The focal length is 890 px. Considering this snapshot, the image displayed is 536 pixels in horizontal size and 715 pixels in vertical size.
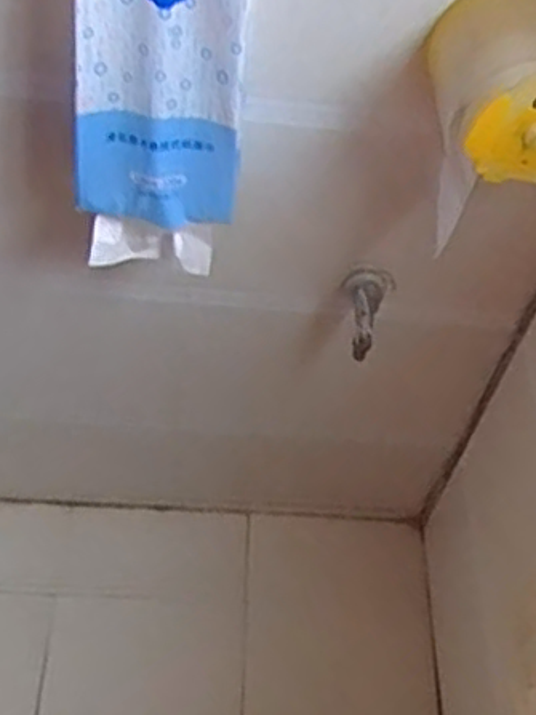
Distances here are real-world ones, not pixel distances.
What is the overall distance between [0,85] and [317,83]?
363 millimetres

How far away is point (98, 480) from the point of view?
64.48 inches

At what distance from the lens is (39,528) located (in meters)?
1.642

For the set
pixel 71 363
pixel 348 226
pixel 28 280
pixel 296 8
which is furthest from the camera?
pixel 71 363

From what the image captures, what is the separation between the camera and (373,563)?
1666mm

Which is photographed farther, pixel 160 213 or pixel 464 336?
pixel 464 336

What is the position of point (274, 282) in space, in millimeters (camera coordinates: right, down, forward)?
(8, -98, 1154)

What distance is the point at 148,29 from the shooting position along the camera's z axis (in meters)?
0.779

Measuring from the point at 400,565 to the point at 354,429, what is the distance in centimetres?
33.6

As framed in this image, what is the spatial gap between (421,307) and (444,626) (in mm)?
652

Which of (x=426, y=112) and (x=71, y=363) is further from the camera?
(x=71, y=363)

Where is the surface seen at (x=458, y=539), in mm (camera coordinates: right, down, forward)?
(325, 306, 1558)

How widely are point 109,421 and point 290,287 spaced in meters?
0.498

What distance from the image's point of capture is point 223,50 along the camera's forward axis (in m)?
0.776

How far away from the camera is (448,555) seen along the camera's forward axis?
62.69 inches

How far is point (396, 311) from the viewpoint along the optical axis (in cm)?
118.4

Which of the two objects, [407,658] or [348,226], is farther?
[407,658]

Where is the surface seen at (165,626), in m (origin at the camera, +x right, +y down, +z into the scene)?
(-0.175, 0.457, 1.612)

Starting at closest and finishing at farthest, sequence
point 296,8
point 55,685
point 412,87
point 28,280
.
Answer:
1. point 296,8
2. point 412,87
3. point 28,280
4. point 55,685

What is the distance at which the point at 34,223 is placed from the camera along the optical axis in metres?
1.128

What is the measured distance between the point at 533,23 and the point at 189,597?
3.848 ft

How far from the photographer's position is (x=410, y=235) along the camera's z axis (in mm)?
1042

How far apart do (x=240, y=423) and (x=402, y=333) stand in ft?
1.275
